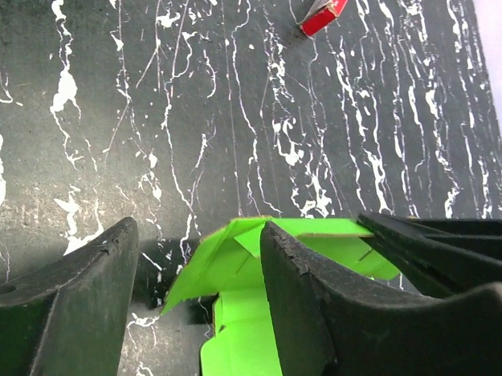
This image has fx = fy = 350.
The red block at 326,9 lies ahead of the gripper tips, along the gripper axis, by 24.6 centimetres.
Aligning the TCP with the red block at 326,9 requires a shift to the right.
